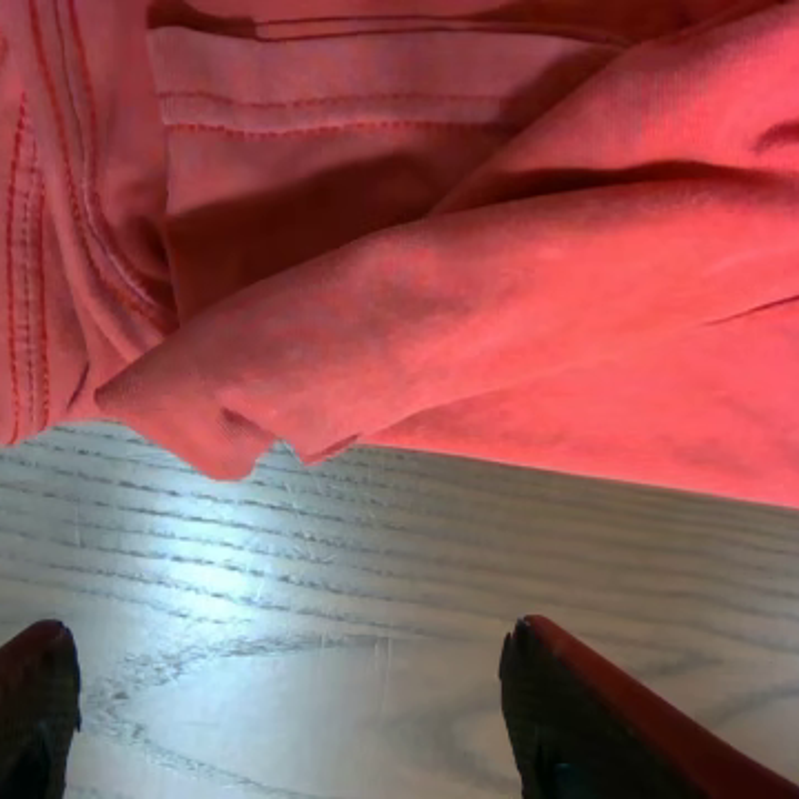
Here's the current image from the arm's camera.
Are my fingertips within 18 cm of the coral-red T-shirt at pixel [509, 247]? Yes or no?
yes
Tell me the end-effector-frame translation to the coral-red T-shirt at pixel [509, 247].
right by 4.3 cm; up by 3.7 cm; forward by 7.0 cm
